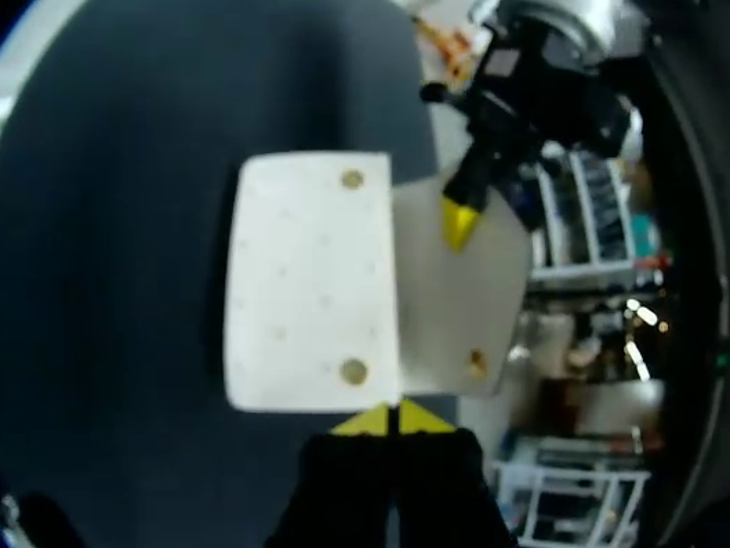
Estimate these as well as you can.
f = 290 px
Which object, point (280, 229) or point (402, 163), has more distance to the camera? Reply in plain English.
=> Point (402, 163) is the farther one.
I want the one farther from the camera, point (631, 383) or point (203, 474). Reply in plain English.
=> It would be point (631, 383).
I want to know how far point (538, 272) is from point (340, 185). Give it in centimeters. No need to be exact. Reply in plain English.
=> approx 249 centimeters
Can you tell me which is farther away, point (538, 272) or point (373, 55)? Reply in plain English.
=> The farther one is point (538, 272).
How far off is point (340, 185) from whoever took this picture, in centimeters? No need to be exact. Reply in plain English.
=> Point (340, 185) sits about 22 centimeters away.
